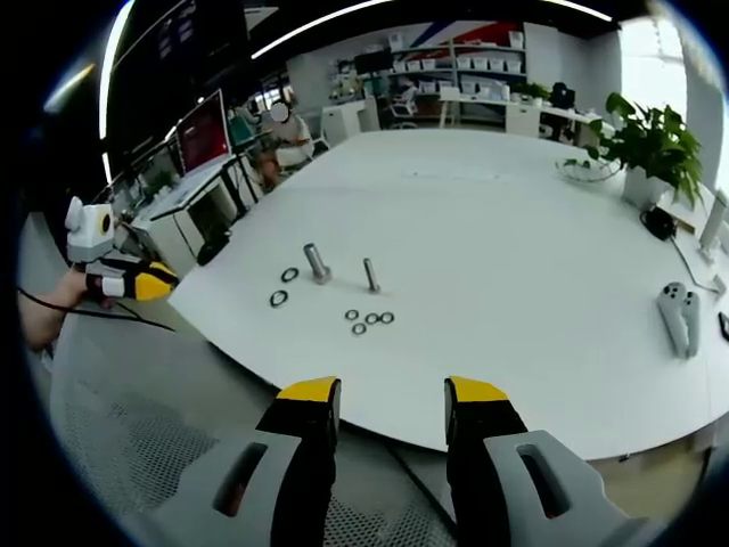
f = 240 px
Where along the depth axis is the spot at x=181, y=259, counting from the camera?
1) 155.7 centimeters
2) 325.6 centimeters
1
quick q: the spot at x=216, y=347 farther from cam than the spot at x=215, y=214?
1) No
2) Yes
1
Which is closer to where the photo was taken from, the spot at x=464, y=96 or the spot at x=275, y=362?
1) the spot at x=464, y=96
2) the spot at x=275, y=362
2
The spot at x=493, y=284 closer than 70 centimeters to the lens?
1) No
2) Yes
2
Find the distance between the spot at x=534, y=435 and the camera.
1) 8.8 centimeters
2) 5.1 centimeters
2
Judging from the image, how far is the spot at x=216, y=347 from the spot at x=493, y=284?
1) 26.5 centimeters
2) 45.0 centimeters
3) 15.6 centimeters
2
